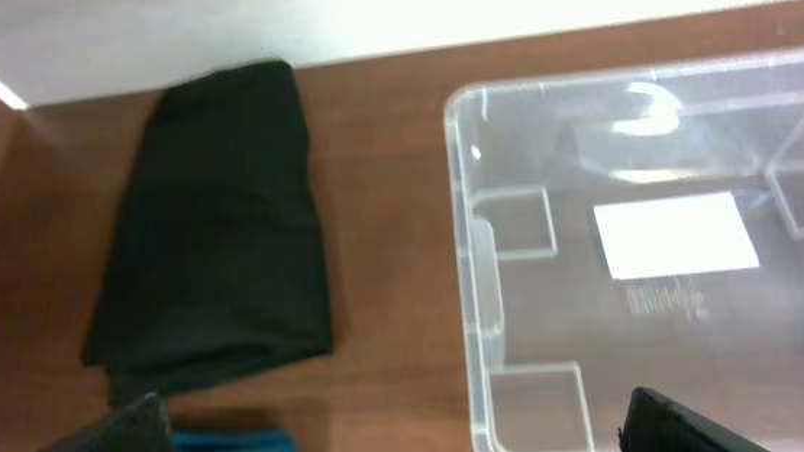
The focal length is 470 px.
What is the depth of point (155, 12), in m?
0.515
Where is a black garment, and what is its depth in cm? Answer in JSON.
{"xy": [212, 313], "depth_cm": 40.6}
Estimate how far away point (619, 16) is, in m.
0.544
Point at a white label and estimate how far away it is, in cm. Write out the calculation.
Pixel: (678, 235)
Edges: (603, 244), (744, 229)
Apparent size = sqrt((744 - 603)**2 + (244 - 229)**2) = 142 px
Physical size ~ 12.5 cm
Depth = focal length * physical size / apparent size = 470 * 12.5 / 142 = 41.4 cm
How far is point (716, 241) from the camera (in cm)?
41.7
